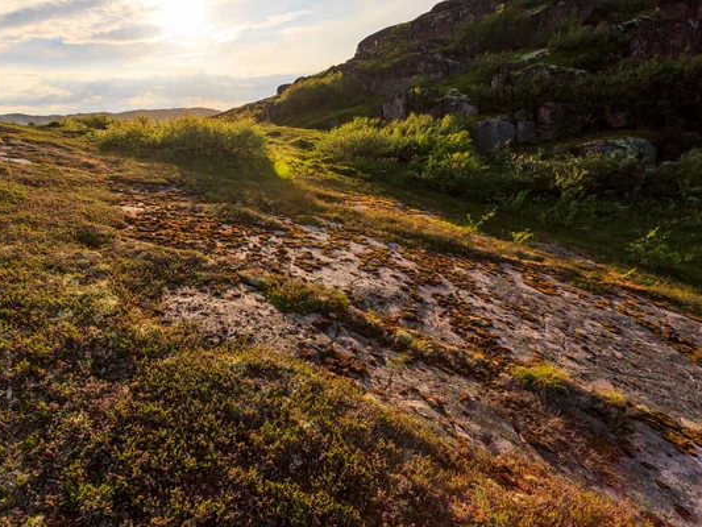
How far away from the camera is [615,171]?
71.3 feet

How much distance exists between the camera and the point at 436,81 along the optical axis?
60.2 meters

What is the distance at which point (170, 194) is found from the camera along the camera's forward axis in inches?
475

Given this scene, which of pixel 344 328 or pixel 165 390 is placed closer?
pixel 165 390

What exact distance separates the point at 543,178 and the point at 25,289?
24.6 metres

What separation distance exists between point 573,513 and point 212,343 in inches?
191

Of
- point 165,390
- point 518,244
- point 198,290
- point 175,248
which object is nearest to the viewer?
point 165,390

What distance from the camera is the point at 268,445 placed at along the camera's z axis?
384 centimetres

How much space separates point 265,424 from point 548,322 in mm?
7267

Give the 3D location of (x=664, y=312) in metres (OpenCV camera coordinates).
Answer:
(9.00, 1.42, 10.77)

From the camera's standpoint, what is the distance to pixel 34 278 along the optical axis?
5.57m

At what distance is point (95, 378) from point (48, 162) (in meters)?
12.6

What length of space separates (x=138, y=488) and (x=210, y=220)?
7901 millimetres

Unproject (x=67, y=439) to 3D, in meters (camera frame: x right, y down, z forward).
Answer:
(-2.80, 1.73, 3.48)

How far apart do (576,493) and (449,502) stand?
6.00ft

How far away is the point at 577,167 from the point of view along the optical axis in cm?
2217

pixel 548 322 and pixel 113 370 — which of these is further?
pixel 548 322

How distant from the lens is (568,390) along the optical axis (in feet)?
20.7

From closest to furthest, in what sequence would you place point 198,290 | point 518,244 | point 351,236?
point 198,290 < point 351,236 < point 518,244

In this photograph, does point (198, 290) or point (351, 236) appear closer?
point (198, 290)

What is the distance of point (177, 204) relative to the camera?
36.2 ft

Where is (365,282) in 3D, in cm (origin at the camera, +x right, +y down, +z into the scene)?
(33, 44, 851)

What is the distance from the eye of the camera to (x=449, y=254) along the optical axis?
1177cm
